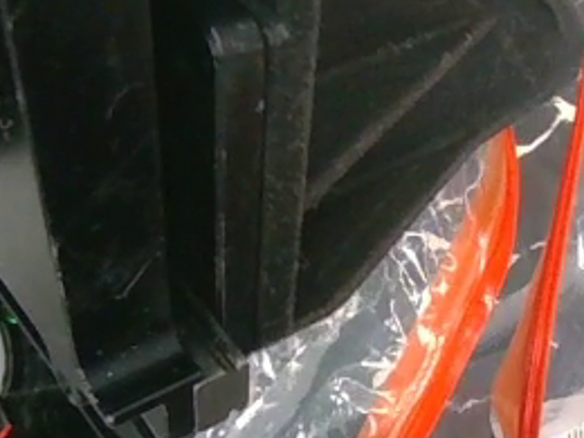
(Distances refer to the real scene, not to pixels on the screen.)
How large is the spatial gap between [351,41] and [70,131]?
4.8 cm

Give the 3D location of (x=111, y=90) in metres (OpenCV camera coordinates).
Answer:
(-0.013, -0.009, 0.080)

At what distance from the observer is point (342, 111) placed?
0.12 meters

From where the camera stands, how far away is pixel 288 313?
0.387 ft

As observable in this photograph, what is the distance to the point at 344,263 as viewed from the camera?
0.13 metres

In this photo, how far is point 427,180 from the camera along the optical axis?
0.478ft

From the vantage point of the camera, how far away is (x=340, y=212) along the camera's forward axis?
136 mm

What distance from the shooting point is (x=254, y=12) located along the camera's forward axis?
8.9cm

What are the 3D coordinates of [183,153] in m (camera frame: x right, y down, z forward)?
(-0.010, -0.006, 0.099)

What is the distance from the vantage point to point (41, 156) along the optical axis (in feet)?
0.27

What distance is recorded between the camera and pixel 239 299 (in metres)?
0.11

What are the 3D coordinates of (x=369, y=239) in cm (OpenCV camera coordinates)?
(1.1, 0.3, 13.7)

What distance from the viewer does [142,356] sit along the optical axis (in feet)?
0.34

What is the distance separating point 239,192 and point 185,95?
1.1cm
